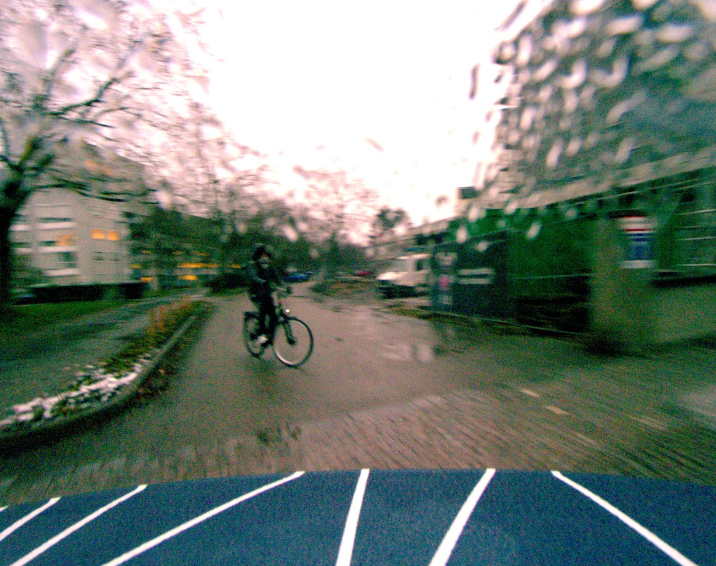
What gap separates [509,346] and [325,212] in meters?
25.0

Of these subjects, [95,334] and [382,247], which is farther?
[382,247]

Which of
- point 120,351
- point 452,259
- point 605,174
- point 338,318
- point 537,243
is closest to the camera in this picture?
point 120,351

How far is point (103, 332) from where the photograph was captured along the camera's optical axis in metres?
10.2

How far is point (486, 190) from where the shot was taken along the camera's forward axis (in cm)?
7554

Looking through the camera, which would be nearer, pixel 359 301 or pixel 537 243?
pixel 537 243

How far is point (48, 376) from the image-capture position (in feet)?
19.3

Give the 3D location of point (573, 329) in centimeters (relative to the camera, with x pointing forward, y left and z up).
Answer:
(672, -398, -85)

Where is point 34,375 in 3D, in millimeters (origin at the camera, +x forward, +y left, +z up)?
(6046, 5119, -1464)

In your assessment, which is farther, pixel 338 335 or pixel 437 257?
pixel 437 257

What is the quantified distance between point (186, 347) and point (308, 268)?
71.8 meters

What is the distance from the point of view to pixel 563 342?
628cm

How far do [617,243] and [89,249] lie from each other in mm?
59208

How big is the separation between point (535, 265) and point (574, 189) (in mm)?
15928

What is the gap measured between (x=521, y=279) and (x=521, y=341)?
335 cm

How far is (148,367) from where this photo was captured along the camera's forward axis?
5.89 meters

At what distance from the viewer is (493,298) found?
7.53 metres

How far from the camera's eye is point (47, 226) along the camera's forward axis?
49.7 m

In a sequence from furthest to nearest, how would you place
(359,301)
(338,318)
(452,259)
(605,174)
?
(605,174) > (359,301) > (338,318) > (452,259)

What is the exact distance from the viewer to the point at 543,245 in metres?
9.66

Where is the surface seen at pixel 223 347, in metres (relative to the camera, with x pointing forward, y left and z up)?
(7.96, 2.82, -1.36)

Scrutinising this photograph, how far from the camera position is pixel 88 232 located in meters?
49.7

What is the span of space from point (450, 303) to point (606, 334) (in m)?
4.31
